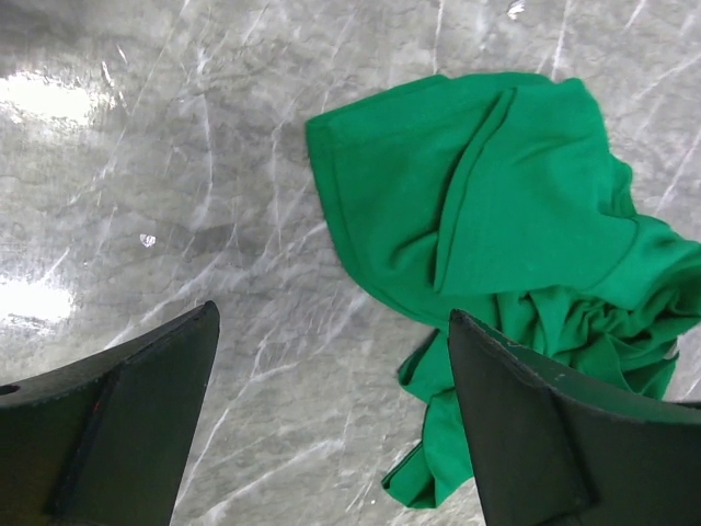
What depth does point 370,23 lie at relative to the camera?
22.7 centimetres

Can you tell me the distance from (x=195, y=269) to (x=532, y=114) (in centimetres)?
21.6

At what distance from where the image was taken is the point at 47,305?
0.198m

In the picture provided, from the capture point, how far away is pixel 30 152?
17.9 cm

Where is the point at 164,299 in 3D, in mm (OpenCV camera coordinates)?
(-95, 17, 220)

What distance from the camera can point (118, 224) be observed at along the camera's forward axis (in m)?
0.201

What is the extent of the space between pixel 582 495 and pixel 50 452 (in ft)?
0.275

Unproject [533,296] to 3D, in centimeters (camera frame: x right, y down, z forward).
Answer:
(11.9, 2.0, 27.4)

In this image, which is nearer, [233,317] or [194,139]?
[194,139]

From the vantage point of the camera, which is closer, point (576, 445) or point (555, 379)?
point (576, 445)

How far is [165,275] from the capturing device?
0.217 meters

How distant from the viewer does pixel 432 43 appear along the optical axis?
24.5 centimetres

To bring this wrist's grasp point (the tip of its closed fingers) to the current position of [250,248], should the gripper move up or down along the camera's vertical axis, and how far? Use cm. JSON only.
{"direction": "up", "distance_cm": 2.7}

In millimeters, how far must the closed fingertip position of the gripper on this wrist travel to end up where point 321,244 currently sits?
105

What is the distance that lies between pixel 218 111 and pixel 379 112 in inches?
3.42

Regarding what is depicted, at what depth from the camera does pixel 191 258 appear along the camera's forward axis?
0.721 ft

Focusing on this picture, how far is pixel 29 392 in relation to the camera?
74mm

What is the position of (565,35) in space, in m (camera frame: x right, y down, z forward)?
(0.146, -0.155, 0.285)

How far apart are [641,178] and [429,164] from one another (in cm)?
22.9

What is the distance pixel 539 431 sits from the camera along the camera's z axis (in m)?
0.078

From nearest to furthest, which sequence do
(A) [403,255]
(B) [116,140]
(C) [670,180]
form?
(B) [116,140] → (A) [403,255] → (C) [670,180]

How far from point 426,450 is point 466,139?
0.758 ft

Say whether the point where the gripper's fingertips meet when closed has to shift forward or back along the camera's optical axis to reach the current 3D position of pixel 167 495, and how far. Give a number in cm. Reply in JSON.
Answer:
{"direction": "back", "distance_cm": 3.9}

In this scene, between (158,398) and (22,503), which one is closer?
(22,503)

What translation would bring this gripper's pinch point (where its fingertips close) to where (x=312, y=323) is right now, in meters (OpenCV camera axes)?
(-0.016, 0.018, 0.112)

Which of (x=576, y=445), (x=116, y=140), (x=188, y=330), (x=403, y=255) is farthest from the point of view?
(x=403, y=255)

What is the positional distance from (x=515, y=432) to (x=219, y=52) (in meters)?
0.199
